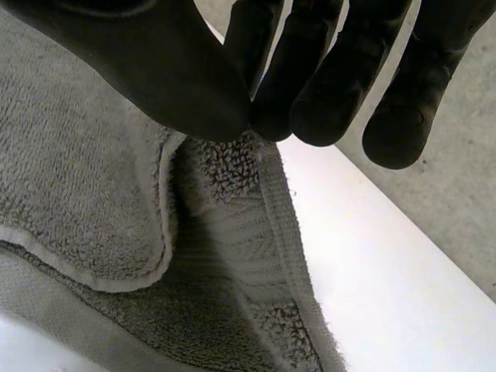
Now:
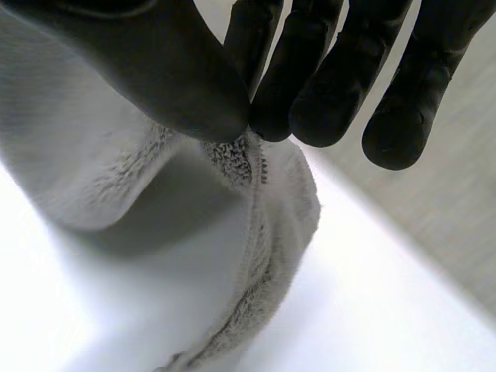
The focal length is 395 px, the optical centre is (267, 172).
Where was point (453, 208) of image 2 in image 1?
[485, 204]
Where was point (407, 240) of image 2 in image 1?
[432, 238]
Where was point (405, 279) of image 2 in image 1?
[433, 277]
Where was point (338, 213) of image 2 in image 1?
[362, 203]
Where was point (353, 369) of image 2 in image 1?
[392, 363]
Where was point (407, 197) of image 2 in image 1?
[434, 192]
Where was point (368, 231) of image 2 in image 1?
[393, 225]
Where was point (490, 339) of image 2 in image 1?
out of view
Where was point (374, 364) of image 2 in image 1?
[414, 360]
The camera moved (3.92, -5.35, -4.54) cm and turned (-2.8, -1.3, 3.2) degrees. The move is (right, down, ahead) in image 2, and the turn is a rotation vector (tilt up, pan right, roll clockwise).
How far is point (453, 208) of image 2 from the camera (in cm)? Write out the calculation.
In image 1: (485, 204)
Lens distortion: small
Without the rotation = (485, 204) rotated by (2.8, 1.3, -3.2) degrees = (497, 172)
Disparity in x = 497 − 453 = 44 px
Pixels from centre = 497 − 267 = 230 px
Depth = (focal length × move right − pixels from centre × move ahead) / disparity = (395 × 3.92 − 230 × (-4.54)) / 44 = (1548.4 − (-1044.2)) / 44 = 2592.6 / 44 = 58.9 cm
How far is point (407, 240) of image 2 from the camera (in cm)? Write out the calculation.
In image 1: (432, 238)
Lens distortion: small
Without the rotation = (432, 238) rotated by (2.8, 1.3, -3.2) degrees = (444, 209)
Disparity in x = 444 − 407 = 37 px
Pixels from centre = 444 − 267 = 177 px
Depth = (focal length × move right − pixels from centre × move ahead) / disparity = (395 × 3.92 − 177 × (-4.54)) / 37 = (1548.4 − (-803.58)) / 37 = 2351.98 / 37 = 63.6 cm
